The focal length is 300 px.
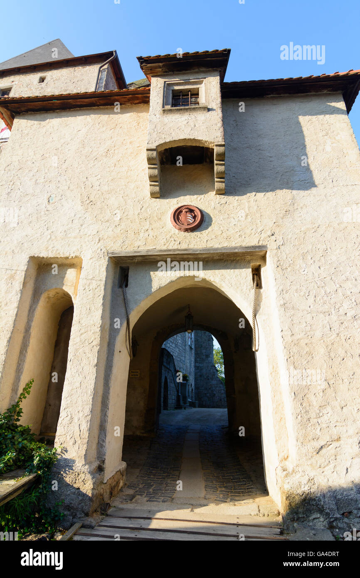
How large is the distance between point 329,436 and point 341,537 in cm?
101

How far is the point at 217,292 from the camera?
7.54 metres

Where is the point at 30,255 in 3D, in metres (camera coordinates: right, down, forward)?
(-2.60, -0.58, 5.18)

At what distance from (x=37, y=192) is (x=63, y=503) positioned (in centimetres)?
516

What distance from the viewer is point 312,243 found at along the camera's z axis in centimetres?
480

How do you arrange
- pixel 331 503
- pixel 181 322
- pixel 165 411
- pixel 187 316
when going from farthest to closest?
pixel 165 411, pixel 181 322, pixel 187 316, pixel 331 503

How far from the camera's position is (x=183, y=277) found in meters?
4.98

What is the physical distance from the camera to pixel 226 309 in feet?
27.0

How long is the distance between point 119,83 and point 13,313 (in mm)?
11423

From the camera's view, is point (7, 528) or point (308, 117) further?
point (308, 117)

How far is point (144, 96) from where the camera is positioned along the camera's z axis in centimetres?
631

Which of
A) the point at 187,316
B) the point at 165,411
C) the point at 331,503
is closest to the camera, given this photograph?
the point at 331,503

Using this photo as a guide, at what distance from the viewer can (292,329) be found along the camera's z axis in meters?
4.29

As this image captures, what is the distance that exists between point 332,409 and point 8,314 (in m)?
5.00

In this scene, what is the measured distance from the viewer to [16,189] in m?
5.87

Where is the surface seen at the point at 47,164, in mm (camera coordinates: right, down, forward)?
(-2697, -2528, 6027)

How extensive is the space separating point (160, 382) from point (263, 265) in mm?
6143

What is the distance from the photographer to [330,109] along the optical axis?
19.3 feet

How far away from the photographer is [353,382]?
3.98m

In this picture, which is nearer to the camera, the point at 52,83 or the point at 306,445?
the point at 306,445

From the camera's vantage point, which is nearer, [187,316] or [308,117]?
[308,117]

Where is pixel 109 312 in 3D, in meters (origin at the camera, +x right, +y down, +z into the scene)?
(-1.15, 0.39, 4.88)

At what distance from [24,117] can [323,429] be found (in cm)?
826
